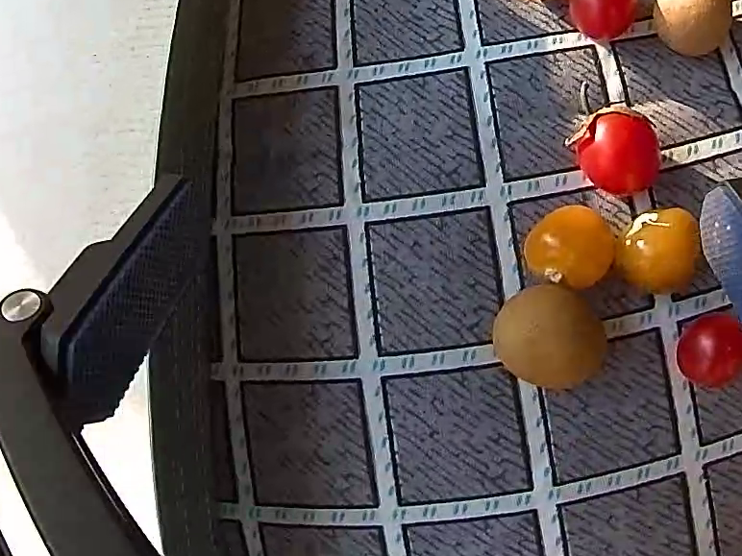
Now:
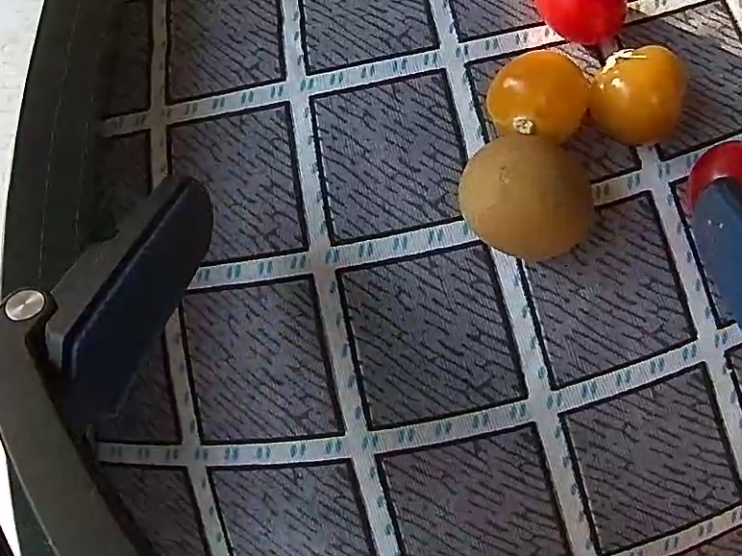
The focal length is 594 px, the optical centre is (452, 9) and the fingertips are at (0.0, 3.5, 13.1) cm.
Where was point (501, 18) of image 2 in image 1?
[543, 160]
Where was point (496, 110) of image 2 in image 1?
[531, 257]
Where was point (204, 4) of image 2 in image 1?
[267, 120]
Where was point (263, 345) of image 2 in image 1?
[315, 431]
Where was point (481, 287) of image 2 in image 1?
[503, 400]
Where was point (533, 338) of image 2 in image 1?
[543, 444]
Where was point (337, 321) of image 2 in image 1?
[380, 418]
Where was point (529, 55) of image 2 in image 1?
[565, 204]
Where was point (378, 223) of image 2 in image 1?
[420, 340]
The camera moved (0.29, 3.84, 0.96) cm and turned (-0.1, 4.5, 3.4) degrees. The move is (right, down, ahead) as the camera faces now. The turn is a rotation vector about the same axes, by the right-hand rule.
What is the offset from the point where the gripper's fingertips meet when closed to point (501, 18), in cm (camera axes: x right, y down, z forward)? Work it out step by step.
In image 1: (543, 160)
Lens distortion: small
With the camera's turn undone = (543, 160) rotated by (0.1, -4.5, -3.4) degrees = (504, 153)
Disparity in y = 153 − 18 = 135 px
Pixels from centre = 153 − 9 = 144 px
Depth = (focal length × move down − pixels from centre × move ahead) ÷ disparity = (594 × 3.84 − 144 × 0.96) ÷ 135 = (2280.96 − 138.24) ÷ 135 = 2142.72 ÷ 135 = 15.9 cm
Right of the camera = (x − centre x) × depth ÷ focal length = (501 − 452) × 15.9 ÷ 594 = 1.3 cm
Down from the camera = (y − centre y) × depth ÷ focal length = (18 − 9) × 15.9 ÷ 594 = 0.2 cm
From the fingertips = (right, down, depth) − fingertips = (1.3, 0.2, 15.9) − (0.0, 3.5, 13.1) = (1.3, -3.3, 2.8) cm
Is that point where the fingertips would close? no
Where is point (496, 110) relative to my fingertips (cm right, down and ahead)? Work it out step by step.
In image 1: (531, 257)
Lens distortion: too large to triangulate
Depth ≈ 12.8 cm
Right of the camera = (x − centre x) × depth ÷ focal length = (496 − 452) × 12.8 ÷ 594 = 0.9 cm
Down from the camera = (y − centre y) × depth ÷ focal length = (110 − 9) × 12.8 ÷ 594 = 2.2 cm
From the fingertips = (right, down, depth) − fingertips = (0.9, 2.2, 12.8) − (0.0, 3.5, 13.1) = (0.9, -1.3, -0.3) cm
Is that point where the fingertips would close? maybe
